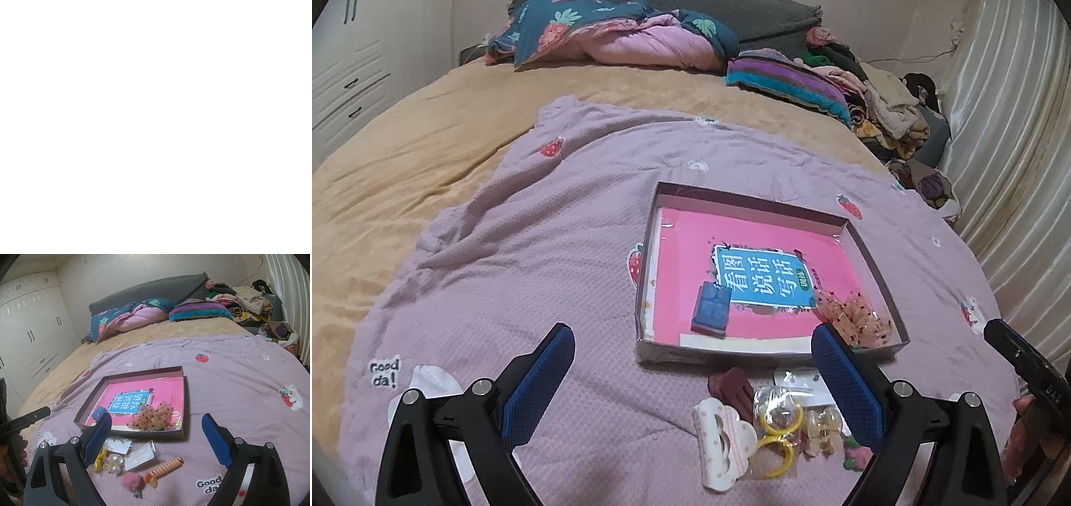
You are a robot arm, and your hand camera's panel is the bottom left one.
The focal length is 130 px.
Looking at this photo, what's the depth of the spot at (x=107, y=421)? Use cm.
10.1
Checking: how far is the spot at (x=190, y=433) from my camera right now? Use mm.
235
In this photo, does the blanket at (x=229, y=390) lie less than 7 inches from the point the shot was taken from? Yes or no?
no
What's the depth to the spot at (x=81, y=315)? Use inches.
82.3
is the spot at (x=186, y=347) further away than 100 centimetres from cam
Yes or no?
no
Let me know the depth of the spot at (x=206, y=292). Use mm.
1481
